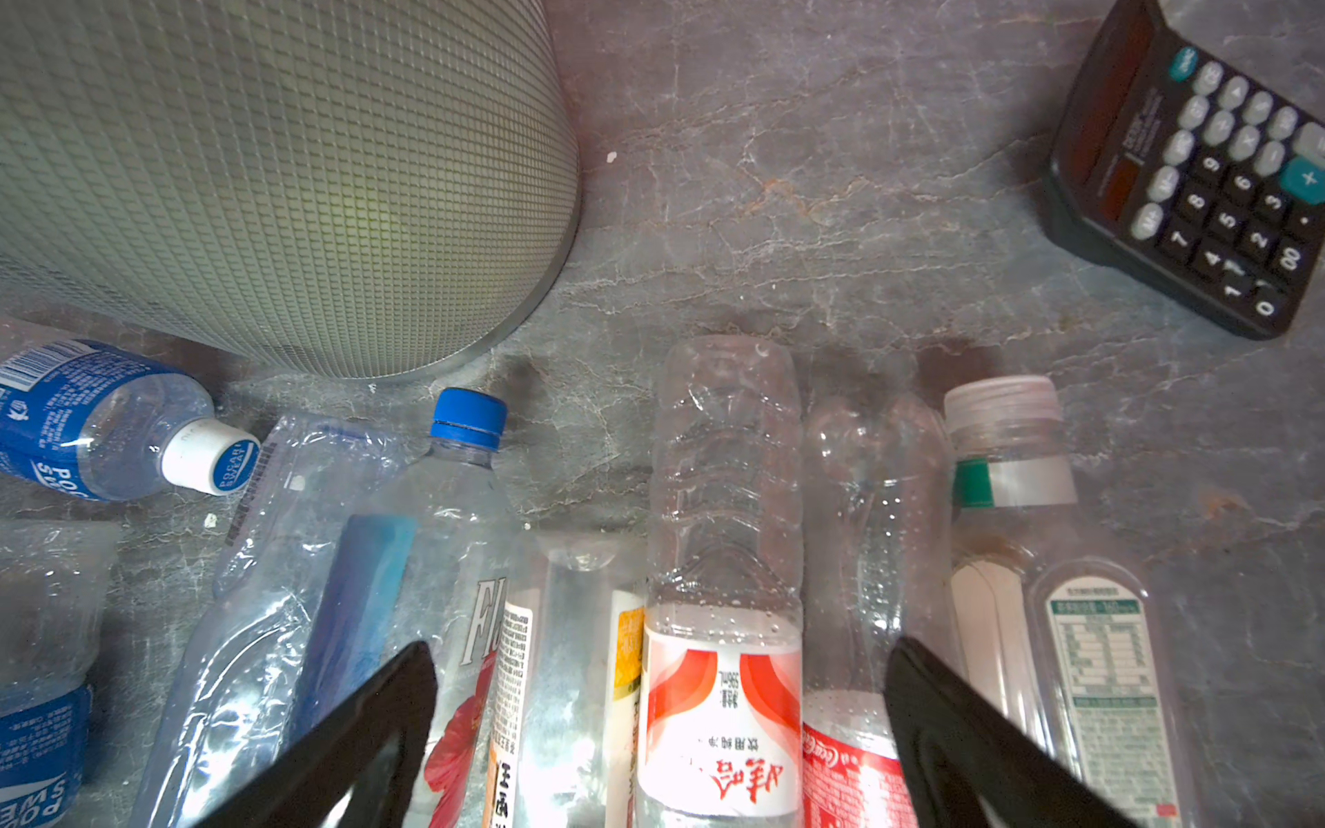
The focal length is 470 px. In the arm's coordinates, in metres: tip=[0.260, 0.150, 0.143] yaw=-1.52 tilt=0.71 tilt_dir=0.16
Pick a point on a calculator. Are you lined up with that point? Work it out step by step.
Calculator: pixel (1184, 179)
Spot straight below the gripper: (675, 610)
Offset right in the picture ~ 0.249 m
Offset up in the picture ~ 0.185 m
Picture right, in the arm's axes = (cos(yaw), sin(yaw)) = (cos(-1.52), sin(-1.52)) = (0.051, -0.999)
Picture up, in the arm's axes = (-sin(yaw), cos(yaw)) = (0.999, 0.051)
Move = offset right * picture right + offset up * picture up = 0.249 * (0.051, -0.999) + 0.185 * (0.999, 0.051) = (0.198, -0.239) m
New position = tip + move = (0.260, 0.150) + (0.198, -0.239) = (0.458, -0.089) m
Length of the move = sqrt(0.198**2 + (-0.239)**2) = 0.310 m
Lined up (within 0.02 m)? 0.310 >= 0.02, so no
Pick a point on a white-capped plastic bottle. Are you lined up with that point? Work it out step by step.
White-capped plastic bottle: pixel (720, 717)
Spot straight below the gripper: (675, 610)
Offset right in the picture ~ 0.015 m
Offset up in the picture ~ -0.031 m
Picture right, in the arm's axes = (cos(yaw), sin(yaw)) = (cos(-1.52), sin(-1.52)) = (0.051, -0.999)
Picture up, in the arm's axes = (-sin(yaw), cos(yaw)) = (0.999, 0.051)
Move = offset right * picture right + offset up * picture up = 0.015 * (0.051, -0.999) + (-0.031) * (0.999, 0.051) = (-0.030, -0.017) m
New position = tip + move = (0.260, 0.150) + (-0.030, -0.017) = (0.230, 0.133) m
Length of the move = sqrt((-0.030)**2 + (-0.017)**2) = 0.034 m
Lined up (within 0.02 m)? 0.034 >= 0.02, so no
